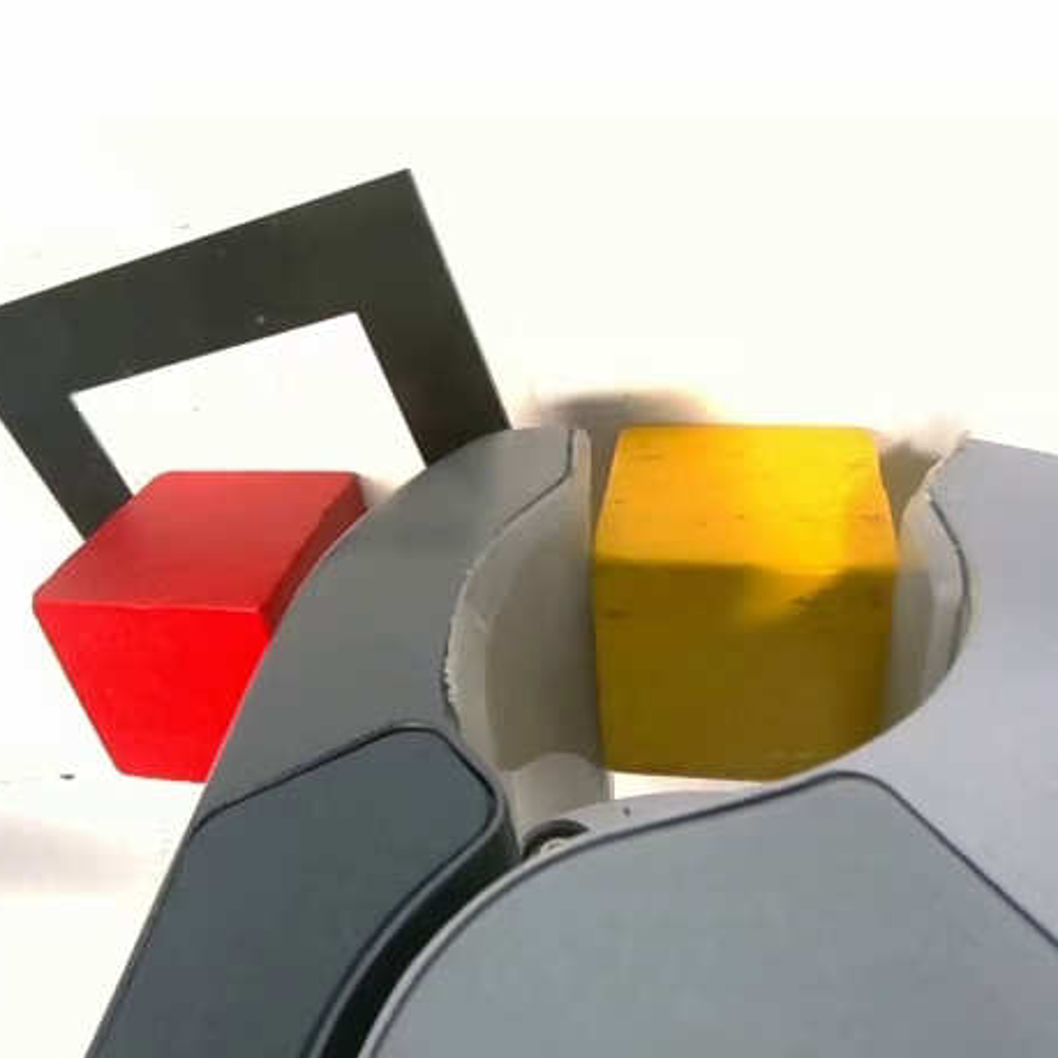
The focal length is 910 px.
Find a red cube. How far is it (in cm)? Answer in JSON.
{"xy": [162, 613], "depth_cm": 13.5}
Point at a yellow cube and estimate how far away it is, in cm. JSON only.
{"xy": [742, 562], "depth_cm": 11.3}
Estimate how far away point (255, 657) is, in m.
0.136
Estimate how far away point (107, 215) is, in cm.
14.4
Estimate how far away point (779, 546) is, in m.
0.115
